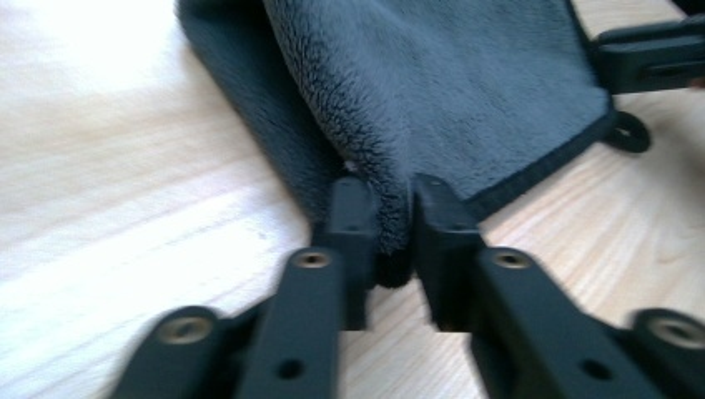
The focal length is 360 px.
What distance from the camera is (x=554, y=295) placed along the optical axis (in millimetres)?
61

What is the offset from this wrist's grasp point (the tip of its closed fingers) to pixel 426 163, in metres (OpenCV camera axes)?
(0.016, -0.014, 0.014)

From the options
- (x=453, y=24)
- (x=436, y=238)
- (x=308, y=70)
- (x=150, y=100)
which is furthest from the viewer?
(x=453, y=24)

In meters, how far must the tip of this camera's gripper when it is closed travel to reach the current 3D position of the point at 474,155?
0.050

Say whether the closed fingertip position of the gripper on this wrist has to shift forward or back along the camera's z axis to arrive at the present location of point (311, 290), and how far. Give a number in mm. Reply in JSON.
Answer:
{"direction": "back", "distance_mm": 48}

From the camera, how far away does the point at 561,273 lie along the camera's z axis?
153 mm

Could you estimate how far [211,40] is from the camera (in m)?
0.118

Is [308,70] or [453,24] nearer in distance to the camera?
[308,70]

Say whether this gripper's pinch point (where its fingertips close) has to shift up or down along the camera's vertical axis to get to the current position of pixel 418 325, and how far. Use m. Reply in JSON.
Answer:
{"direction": "down", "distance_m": 0.039}

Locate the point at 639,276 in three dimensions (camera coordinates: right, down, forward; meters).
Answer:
(0.136, 0.037, 0.170)

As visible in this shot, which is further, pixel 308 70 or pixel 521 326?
pixel 308 70

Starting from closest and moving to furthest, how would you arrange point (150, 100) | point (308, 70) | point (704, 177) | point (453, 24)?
point (308, 70), point (150, 100), point (453, 24), point (704, 177)

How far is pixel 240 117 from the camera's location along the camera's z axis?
119 millimetres

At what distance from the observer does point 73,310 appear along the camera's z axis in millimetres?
88

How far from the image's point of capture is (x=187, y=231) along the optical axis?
10.5 centimetres

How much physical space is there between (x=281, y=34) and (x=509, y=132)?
10.6 centimetres

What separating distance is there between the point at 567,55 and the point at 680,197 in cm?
11.4

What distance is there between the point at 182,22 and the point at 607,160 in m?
0.224

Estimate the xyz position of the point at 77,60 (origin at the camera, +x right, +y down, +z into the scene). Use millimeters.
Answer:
(-90, -45, 116)

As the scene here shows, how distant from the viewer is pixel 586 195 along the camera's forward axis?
0.601ft

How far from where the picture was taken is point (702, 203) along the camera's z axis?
22.2 centimetres

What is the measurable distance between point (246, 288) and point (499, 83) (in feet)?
0.469

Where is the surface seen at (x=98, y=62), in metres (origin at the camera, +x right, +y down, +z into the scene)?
(-0.084, -0.046, 0.119)

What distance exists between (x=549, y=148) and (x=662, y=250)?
0.090 m

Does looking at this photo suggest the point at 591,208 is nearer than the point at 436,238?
No

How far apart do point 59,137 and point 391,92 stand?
4.03 inches

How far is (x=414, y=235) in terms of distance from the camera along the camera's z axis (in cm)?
9.2
